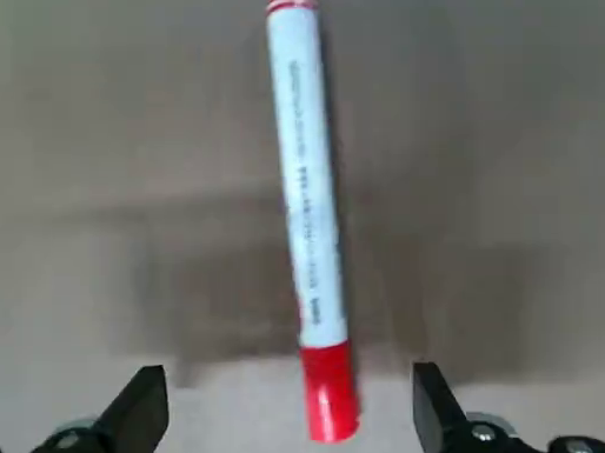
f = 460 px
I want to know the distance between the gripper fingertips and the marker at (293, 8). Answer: 12 centimeters
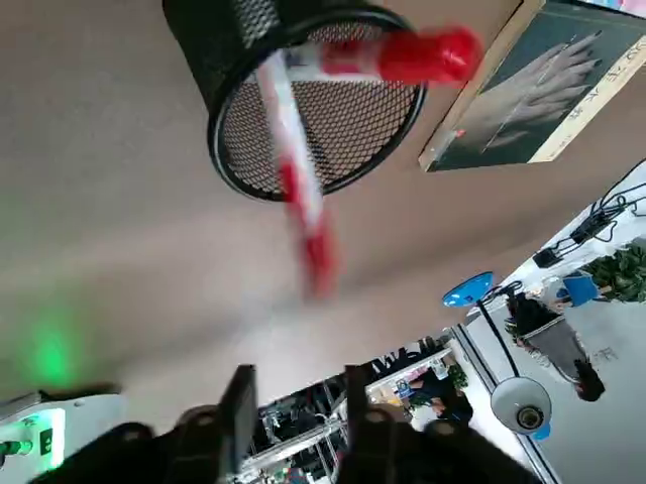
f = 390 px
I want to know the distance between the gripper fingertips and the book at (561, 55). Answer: 34 centimeters
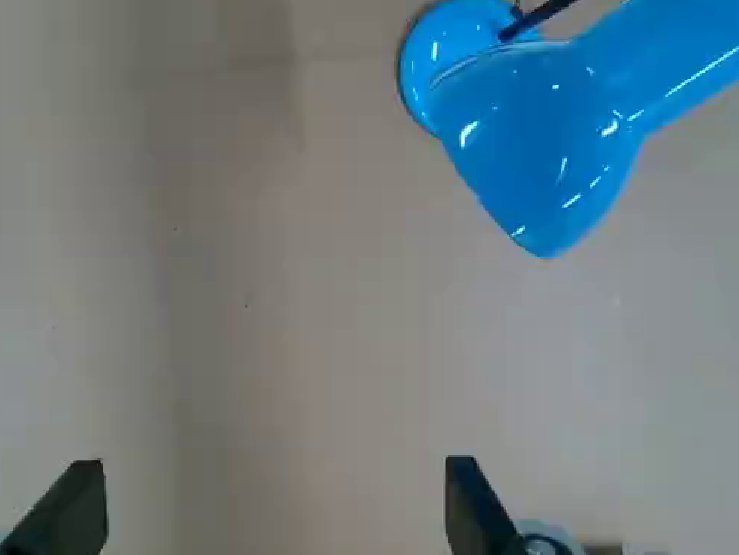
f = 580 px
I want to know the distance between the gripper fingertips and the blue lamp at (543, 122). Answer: 18 centimeters
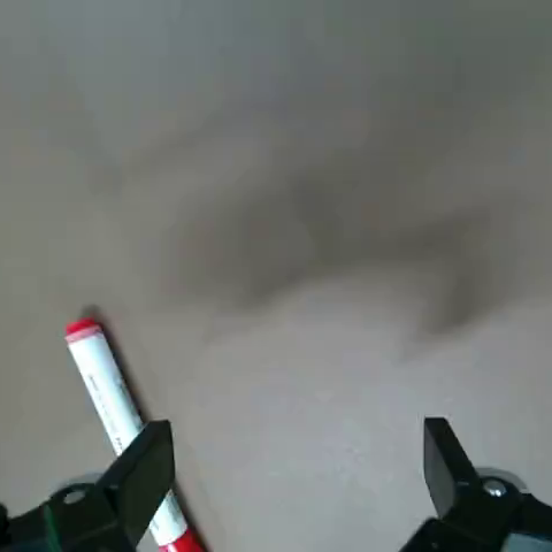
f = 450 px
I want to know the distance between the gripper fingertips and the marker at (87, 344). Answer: 12 centimeters
